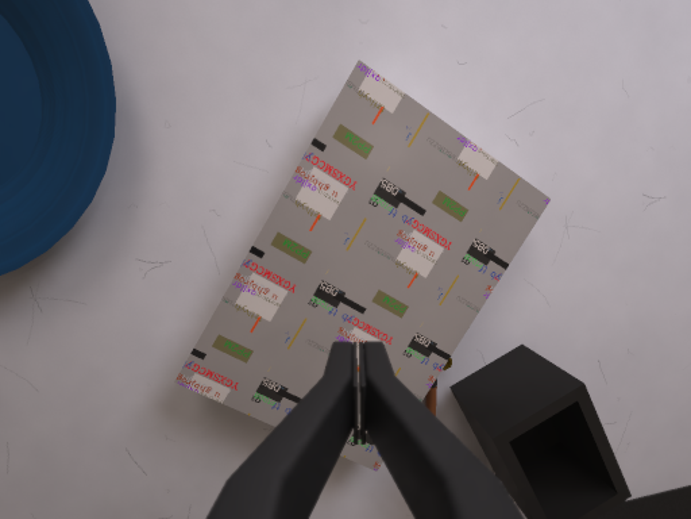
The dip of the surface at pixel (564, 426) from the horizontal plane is 90 degrees.
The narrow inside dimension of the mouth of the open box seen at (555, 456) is 4.5cm.
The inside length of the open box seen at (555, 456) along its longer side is 7.4cm.
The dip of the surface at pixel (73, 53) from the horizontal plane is 19 degrees.
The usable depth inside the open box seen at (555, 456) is 4.6cm.
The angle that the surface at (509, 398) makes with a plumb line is 0 degrees.
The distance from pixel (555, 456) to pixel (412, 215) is 20.8cm.
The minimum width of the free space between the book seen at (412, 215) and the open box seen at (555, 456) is 2.8cm.
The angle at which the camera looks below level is 78 degrees.
